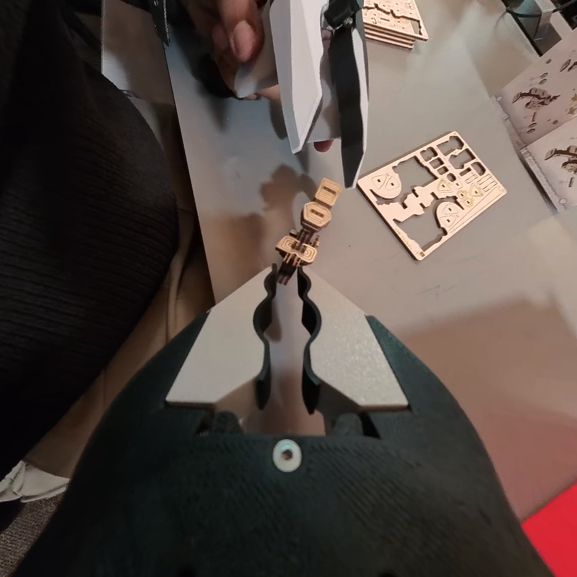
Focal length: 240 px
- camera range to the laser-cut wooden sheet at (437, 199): 242 mm.
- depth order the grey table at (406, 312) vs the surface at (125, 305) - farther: The grey table at (406, 312).
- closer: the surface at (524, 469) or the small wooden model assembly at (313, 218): The small wooden model assembly at (313, 218).
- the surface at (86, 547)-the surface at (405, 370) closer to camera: The surface at (86, 547).
